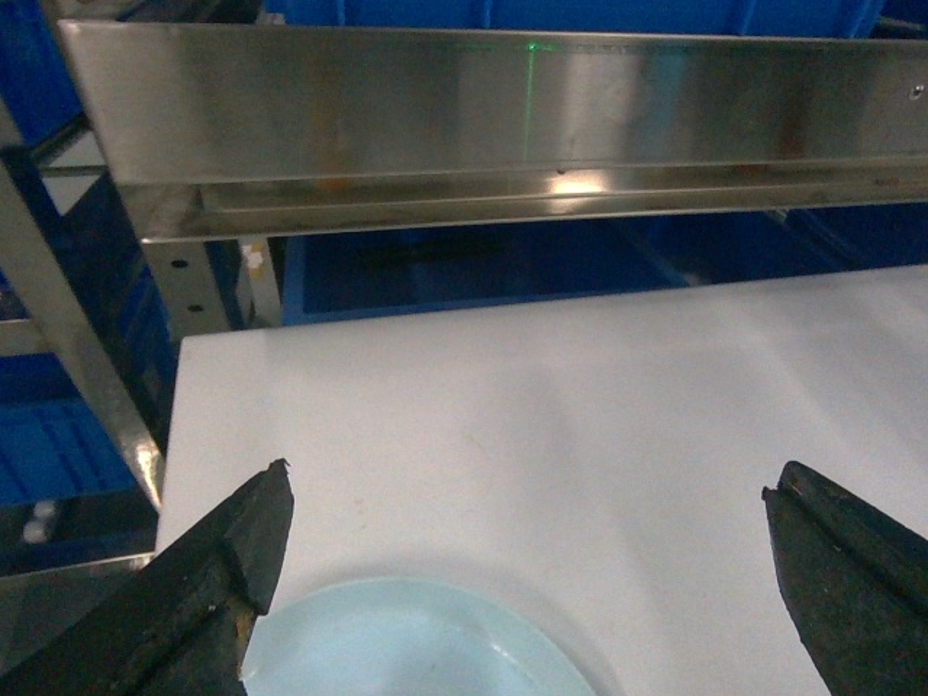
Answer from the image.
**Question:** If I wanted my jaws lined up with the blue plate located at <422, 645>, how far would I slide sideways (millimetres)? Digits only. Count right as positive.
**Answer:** -31

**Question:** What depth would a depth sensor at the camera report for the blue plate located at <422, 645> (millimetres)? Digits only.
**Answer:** 249

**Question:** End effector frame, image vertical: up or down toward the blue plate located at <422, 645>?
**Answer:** down

